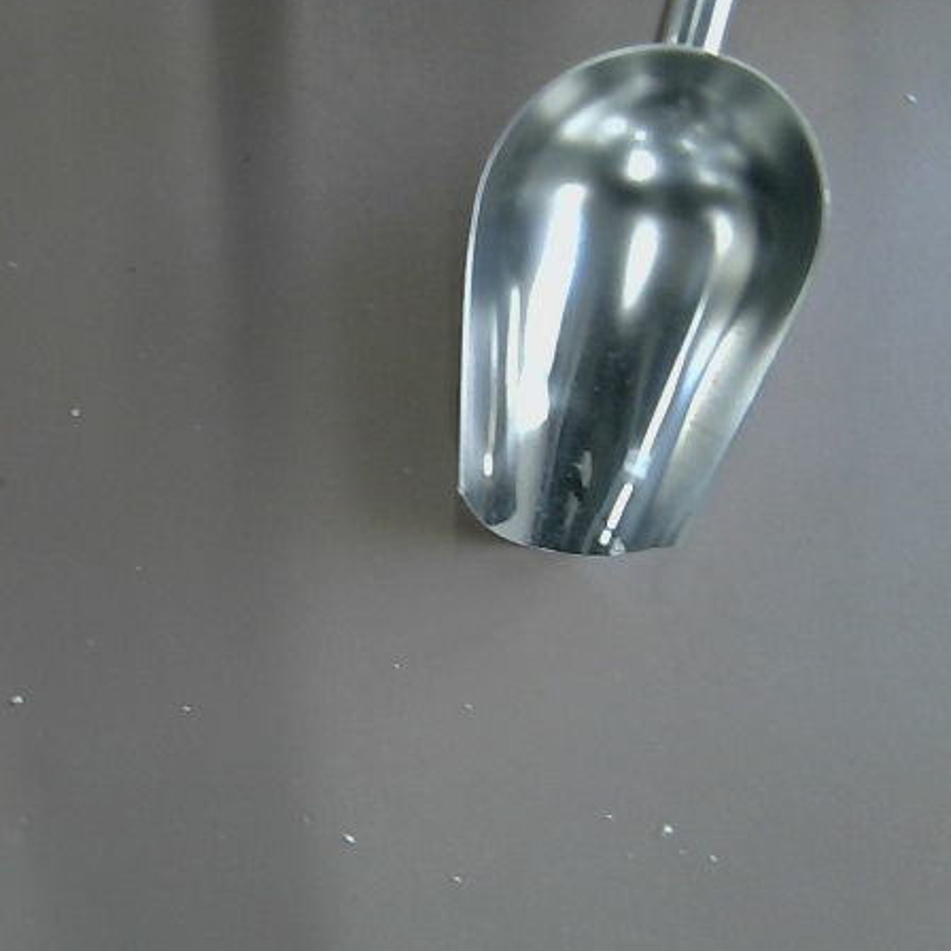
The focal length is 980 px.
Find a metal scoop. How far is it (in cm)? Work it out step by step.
Position in the image: (650, 202)
Opposite edges: (471, 238), (797, 298)
Span in pixels = sqrt((797 - 471)^2 + (298 - 238)^2) = 331 px
Real span ≈ 9.6 cm
Distance from the camera = focal length * real span / span in pixels = 980 * 9.6 / 331 = 28.4 cm
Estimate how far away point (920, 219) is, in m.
0.31
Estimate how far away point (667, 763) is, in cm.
31.8
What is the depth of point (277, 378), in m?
0.32
